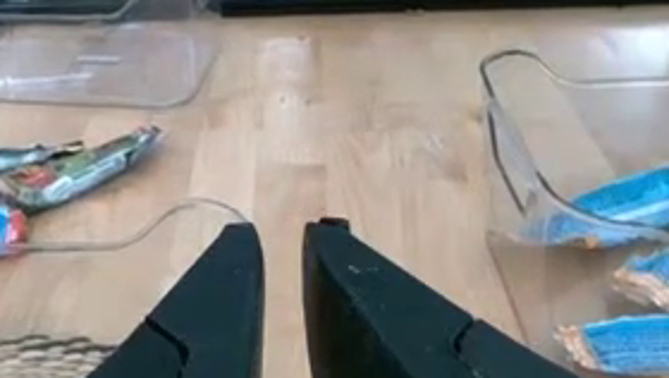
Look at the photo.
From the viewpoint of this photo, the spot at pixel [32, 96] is 25.3 inches away.
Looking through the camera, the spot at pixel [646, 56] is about 27.9 inches away.
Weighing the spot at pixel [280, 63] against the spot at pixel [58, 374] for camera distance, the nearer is the spot at pixel [58, 374].
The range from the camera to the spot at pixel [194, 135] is 23.3 inches.
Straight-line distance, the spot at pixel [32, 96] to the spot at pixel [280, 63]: 8.8 inches.
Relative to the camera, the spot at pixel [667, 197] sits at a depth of 19.1 inches.
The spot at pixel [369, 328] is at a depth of 3.0 inches.
